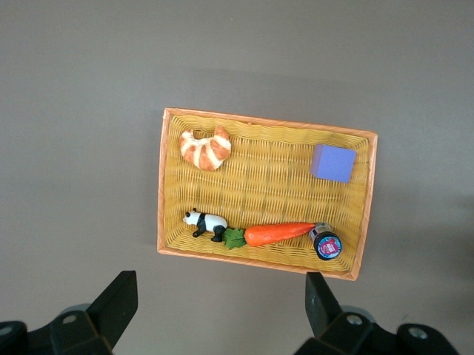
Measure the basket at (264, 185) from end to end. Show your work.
Actual size ≈ 39.8 cm
Edges: (159, 181), (369, 206)
Size in pixels = √((369 - 159)² + (206 - 181)²) = 211 px
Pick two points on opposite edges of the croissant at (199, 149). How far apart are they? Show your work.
Actual size ≈ 9.7 cm
Edges: (181, 152), (230, 146)
Size in pixels = √((230 - 181)² + (152 - 146)²) = 49 px
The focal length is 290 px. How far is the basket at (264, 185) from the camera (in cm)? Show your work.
Distance = focal length · actual size / size in pixels = 290 · 39.8 / 211 = 54.7 cm
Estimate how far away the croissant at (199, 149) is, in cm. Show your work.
Distance = focal length · actual size / size in pixels = 290 · 9.7 / 49 = 57.4 cm
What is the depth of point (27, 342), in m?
0.10
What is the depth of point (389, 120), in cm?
57.0
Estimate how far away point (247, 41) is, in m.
0.57
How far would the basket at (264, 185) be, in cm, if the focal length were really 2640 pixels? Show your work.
Distance = focal length · actual size / size in pixels = 2640 · 39.8 / 211 = 498.0 cm
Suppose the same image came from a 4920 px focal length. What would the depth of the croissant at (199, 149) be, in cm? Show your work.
Distance = focal length · actual size / size in pixels = 4920 · 9.7 / 49 = 974.0 cm
